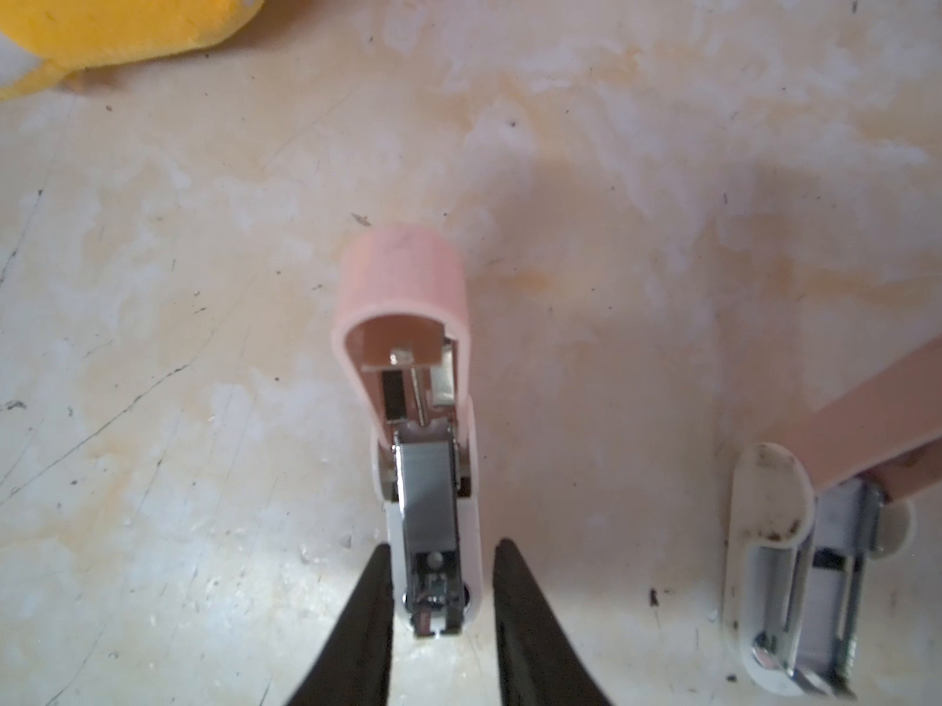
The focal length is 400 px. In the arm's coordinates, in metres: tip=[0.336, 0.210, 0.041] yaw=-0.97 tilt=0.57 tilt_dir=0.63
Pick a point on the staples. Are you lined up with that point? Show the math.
Staples: pixel (427, 489)
Spot straight below the gripper: (437, 554)
Gap right in the picture ≈ -0.002 m
Gap up in the picture ≈ 0.017 m
Picture right, in the arm's axes = (cos(yaw), sin(yaw)) = (cos(-0.97), sin(-0.97)) = (0.565, -0.825)
Picture up, in the arm's axes = (-sin(yaw), cos(yaw)) = (0.825, 0.565)
Move = gap right * picture right + gap up * picture up = -0.002 * (0.565, -0.825) + 0.017 * (0.825, 0.565) = (0.013, 0.011) m
Target = tip + move = (0.336, 0.210) + (0.013, 0.011) = (0.349, 0.221) m
Distance to move = sqrt(0.013^2 + 0.011^2) = 0.017 m
Lined up (within 0.02 m)? 0.017 < 0.02, so yes
